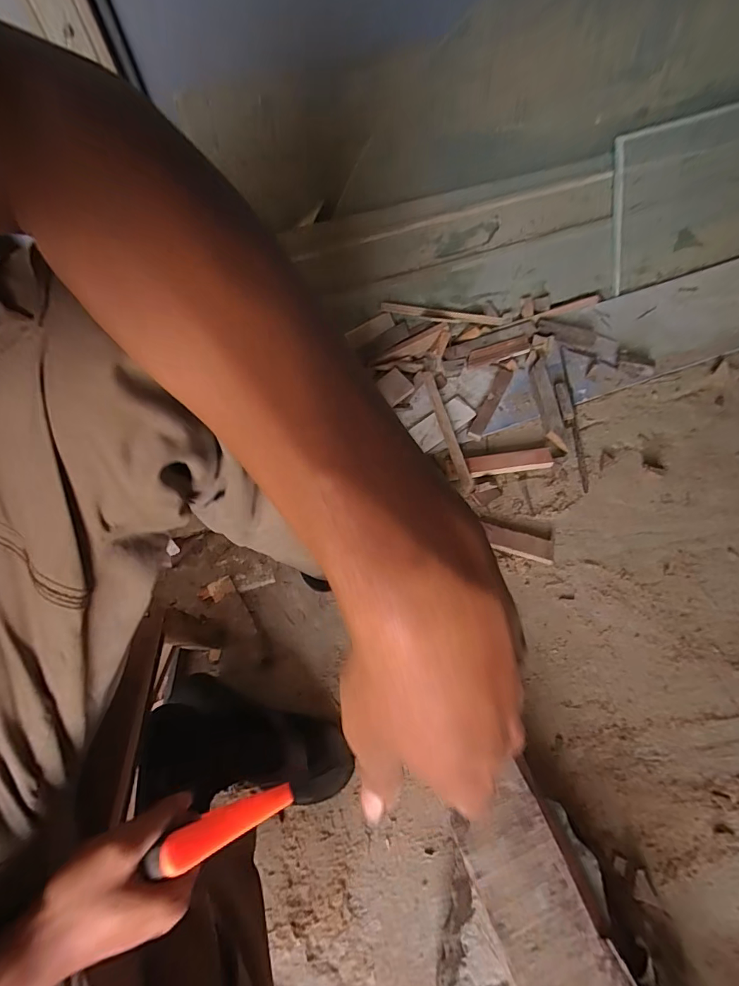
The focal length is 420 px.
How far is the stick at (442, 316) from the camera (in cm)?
88.2
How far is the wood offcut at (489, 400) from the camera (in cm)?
83.6
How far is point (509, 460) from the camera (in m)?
0.775
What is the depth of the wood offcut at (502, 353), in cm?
88.0
